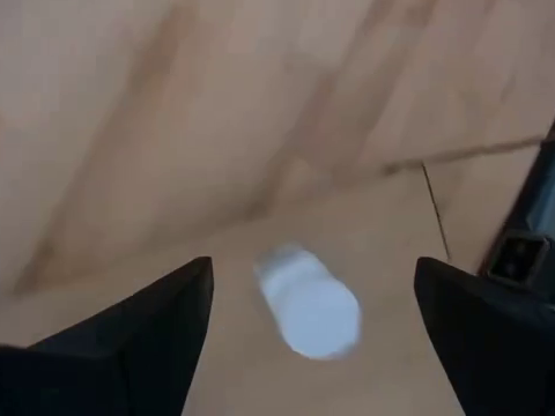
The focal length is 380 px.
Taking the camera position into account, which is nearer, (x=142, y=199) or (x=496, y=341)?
(x=496, y=341)

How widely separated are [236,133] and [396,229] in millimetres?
142

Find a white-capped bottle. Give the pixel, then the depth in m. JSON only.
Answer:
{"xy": [310, 305], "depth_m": 0.174}

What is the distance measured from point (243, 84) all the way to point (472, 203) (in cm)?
22.3

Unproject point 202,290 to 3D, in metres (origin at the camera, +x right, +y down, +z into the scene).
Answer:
(-0.020, 0.022, 0.099)

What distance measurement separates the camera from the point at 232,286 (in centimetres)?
25.4

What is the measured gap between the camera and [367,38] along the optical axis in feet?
1.020

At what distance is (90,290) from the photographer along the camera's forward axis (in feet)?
0.792

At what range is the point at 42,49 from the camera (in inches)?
10.78

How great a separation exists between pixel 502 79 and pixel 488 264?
0.166m

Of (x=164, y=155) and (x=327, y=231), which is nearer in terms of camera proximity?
(x=327, y=231)

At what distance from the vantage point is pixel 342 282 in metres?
0.266

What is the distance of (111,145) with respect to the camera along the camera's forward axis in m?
0.282

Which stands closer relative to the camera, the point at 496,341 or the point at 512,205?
the point at 496,341

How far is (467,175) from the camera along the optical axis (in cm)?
32.8

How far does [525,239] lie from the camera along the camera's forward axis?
30.1cm

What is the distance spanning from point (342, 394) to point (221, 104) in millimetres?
236

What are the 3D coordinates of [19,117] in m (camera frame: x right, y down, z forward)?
(-0.187, -0.066, 0.273)
